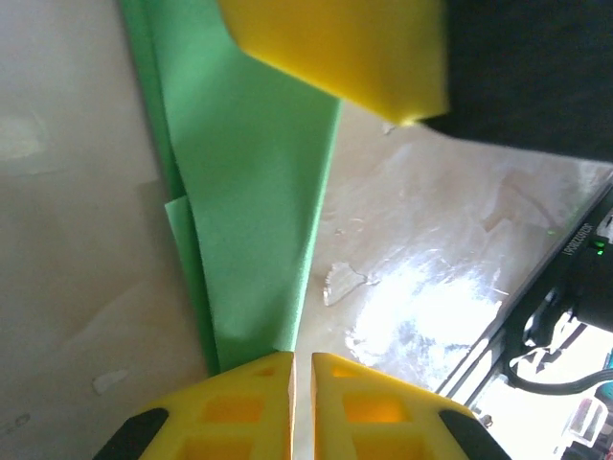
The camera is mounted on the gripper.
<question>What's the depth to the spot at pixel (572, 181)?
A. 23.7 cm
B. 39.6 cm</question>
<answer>A.</answer>
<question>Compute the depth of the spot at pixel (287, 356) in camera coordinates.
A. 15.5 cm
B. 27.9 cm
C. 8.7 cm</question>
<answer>C.</answer>
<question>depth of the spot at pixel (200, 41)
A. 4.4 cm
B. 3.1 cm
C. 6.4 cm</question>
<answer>C.</answer>
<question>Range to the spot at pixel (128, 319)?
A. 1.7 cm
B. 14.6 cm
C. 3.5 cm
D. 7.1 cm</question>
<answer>D.</answer>
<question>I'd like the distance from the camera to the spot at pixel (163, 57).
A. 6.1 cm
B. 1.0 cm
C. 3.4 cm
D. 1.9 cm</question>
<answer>A.</answer>
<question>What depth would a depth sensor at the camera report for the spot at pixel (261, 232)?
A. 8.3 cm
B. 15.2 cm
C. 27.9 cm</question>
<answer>A.</answer>
